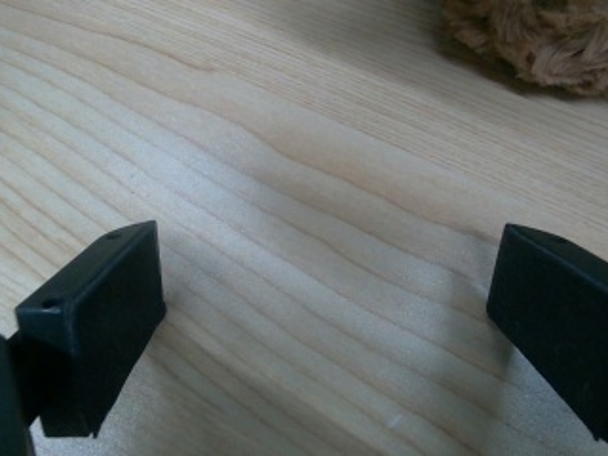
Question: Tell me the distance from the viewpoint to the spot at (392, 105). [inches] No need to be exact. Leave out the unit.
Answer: 5

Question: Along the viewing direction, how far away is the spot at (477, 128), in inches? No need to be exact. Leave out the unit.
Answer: 5

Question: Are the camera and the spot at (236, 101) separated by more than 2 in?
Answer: Yes.

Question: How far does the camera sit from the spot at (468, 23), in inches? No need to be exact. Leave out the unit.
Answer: 5

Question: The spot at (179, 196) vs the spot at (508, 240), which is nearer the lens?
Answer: spot at (508, 240)

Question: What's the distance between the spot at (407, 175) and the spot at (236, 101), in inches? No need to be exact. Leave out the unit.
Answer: 2

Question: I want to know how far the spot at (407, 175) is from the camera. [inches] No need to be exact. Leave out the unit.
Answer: 5

